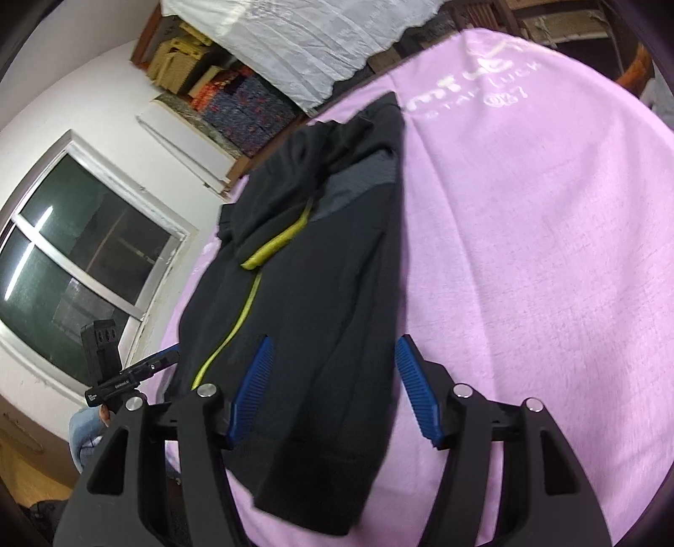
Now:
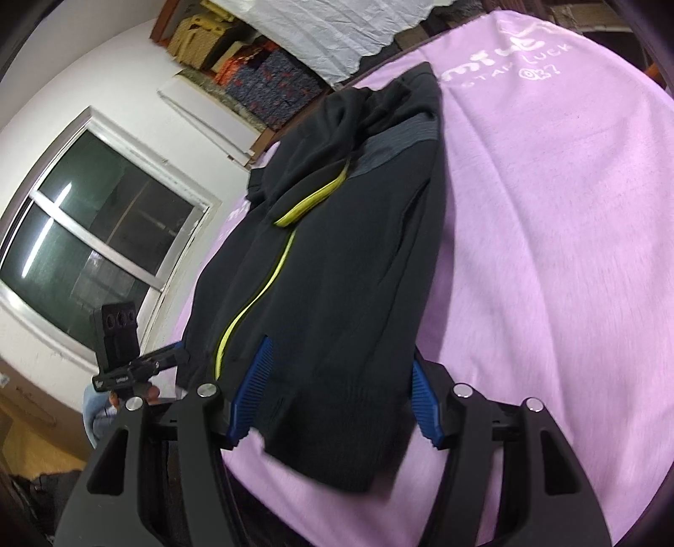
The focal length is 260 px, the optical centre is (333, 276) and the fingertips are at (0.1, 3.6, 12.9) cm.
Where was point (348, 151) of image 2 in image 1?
[310, 191]
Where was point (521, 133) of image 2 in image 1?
[482, 169]
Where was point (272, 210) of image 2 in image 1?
[239, 252]
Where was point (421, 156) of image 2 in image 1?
[378, 202]
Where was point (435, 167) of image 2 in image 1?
[392, 213]
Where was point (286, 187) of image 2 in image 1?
[252, 229]
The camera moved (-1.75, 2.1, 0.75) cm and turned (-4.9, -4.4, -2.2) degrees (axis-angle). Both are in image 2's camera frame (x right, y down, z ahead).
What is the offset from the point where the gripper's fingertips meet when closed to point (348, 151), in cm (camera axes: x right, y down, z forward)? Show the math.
Match in image 1: (310, 191)
Lens distortion: too large to triangulate
Depth by eye ≈ 25.5 cm
Right of the camera ≈ 1.6 cm
Down from the camera ≈ -13.4 cm
Offset = (right, down, depth) - fingertips = (1.6, -13.4, 25.5) - (0.1, 3.6, 12.9) = (1.5, -17.0, 12.6) cm
Would closing now pinch that exact spot? no
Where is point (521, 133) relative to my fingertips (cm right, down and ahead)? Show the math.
Match in image 1: (482, 169)
Lens distortion: too large to triangulate
Depth by eye ≈ 13.7 cm
Right of the camera ≈ 14.5 cm
Down from the camera ≈ -11.1 cm
Offset = (right, down, depth) - fingertips = (14.5, -11.1, 13.7) - (0.1, 3.6, 12.9) = (14.4, -14.7, 0.8) cm
Would closing now pinch that exact spot? no
